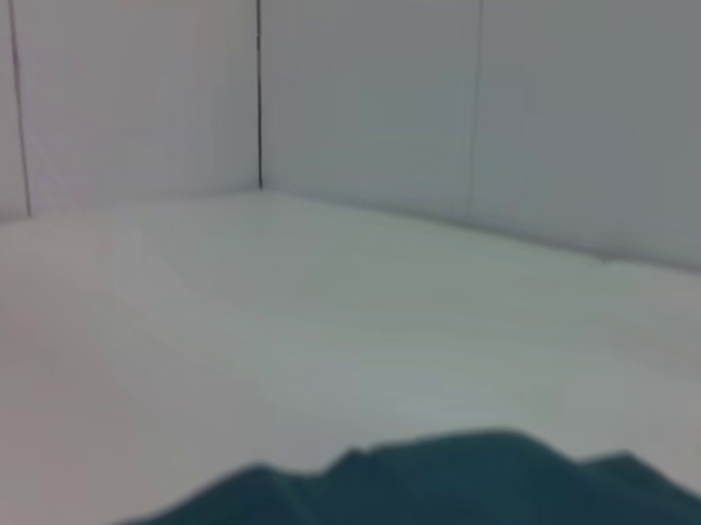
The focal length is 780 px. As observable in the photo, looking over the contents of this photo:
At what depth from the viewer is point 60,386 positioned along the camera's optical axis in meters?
0.475

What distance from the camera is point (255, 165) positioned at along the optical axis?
1.100 metres

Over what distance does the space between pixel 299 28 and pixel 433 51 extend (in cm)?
21.0

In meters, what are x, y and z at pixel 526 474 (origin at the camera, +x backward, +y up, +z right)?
(-0.361, -0.098, 0.081)

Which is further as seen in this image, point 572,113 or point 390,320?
point 572,113

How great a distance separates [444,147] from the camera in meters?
0.923

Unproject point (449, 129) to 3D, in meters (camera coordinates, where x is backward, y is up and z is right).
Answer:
(-0.914, 0.155, 0.115)

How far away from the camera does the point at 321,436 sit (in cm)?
41.8

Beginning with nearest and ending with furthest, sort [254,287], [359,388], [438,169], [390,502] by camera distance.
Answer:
[390,502]
[359,388]
[254,287]
[438,169]

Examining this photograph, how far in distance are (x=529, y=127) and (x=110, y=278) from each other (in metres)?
0.465

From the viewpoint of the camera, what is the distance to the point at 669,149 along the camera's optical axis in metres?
0.770

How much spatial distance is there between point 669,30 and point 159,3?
565 millimetres

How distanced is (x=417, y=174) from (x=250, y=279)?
32.7 centimetres

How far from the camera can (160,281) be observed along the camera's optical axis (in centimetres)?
70.1

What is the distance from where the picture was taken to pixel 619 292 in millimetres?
710

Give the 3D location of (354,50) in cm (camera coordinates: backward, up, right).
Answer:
(-97.2, 26.4, 0.5)

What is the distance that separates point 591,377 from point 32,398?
1.138 feet

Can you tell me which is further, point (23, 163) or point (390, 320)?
point (23, 163)

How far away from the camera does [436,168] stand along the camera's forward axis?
0.938 metres

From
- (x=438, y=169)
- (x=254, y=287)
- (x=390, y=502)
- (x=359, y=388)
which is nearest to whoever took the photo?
(x=390, y=502)

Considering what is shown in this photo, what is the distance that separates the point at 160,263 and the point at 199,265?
3.9cm

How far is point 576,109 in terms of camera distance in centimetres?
81.7

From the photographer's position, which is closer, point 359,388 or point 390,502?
point 390,502
